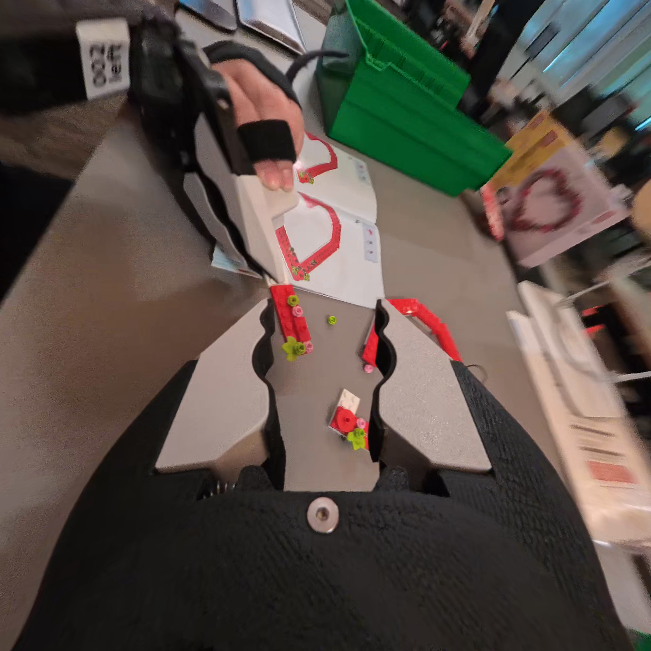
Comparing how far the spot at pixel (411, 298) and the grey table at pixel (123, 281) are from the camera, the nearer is the grey table at pixel (123, 281).
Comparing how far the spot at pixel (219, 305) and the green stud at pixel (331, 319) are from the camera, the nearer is the spot at pixel (219, 305).
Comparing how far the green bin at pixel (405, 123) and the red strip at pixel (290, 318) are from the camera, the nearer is the red strip.
